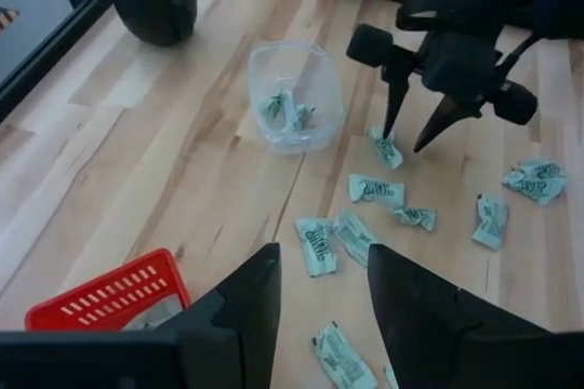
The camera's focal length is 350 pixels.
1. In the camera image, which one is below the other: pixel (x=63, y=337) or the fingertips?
pixel (x=63, y=337)
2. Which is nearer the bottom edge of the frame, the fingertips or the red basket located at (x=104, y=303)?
the red basket located at (x=104, y=303)
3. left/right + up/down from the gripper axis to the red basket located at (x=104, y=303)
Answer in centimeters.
17.1 centimeters left and 12.9 centimeters down
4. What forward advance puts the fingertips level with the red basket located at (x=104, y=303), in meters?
0.149 meters
